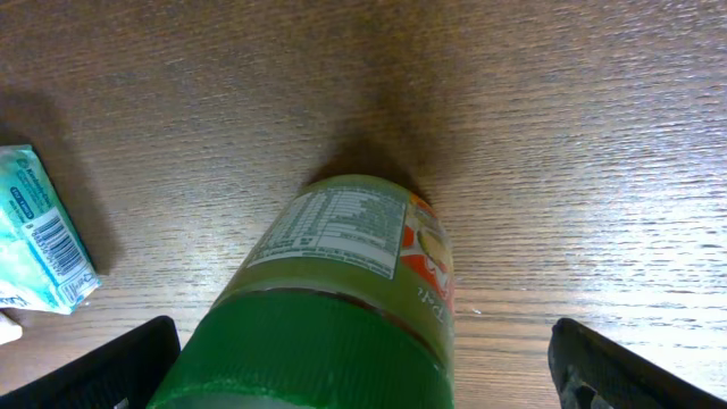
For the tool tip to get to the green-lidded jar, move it 0.6 cm left, 2.2 cm up and 2.2 cm back.
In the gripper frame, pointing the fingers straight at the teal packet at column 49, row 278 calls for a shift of 13.8 cm left and 2.7 cm down.
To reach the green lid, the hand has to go left.
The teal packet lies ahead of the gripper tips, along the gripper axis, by 6.1 cm.
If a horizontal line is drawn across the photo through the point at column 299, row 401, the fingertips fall above it.
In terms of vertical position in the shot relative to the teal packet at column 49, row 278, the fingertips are further down.
